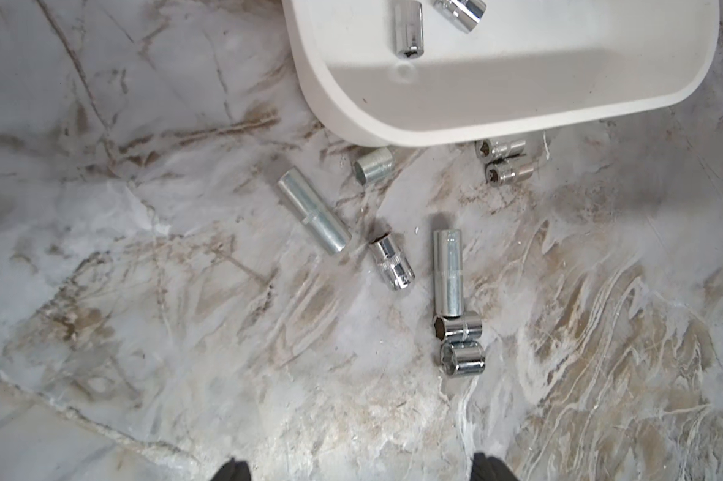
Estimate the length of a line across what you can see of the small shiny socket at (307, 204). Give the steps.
True size ~ 4.7 cm
Edges: (283, 175), (343, 248)
Apparent size = sqrt((343 - 283)**2 + (248 - 175)**2) = 94 px
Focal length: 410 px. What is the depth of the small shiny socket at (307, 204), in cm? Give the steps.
Depth = focal length * true size / apparent size = 410 * 4.7 / 94 = 20.5 cm
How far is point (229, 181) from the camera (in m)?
0.213
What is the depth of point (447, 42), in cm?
24.7
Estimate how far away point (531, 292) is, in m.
0.276
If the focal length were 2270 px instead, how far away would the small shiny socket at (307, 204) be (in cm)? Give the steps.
Depth = focal length * true size / apparent size = 2270 * 4.7 / 94 = 113.5 cm
